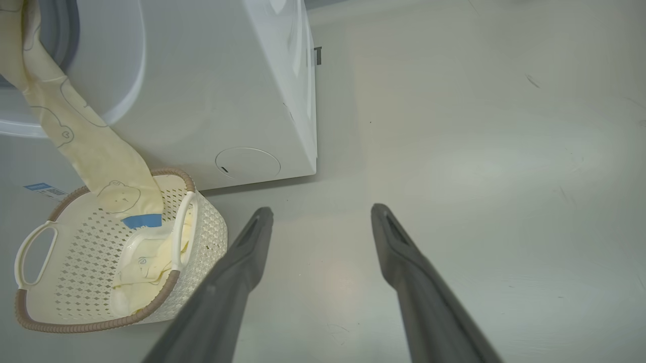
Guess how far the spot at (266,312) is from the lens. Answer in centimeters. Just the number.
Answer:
39.0
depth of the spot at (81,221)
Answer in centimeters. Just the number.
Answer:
43.4
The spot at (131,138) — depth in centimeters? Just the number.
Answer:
35.6
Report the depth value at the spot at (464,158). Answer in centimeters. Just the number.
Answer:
45.6
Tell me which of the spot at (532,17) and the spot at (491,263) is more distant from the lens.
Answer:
spot at (532,17)
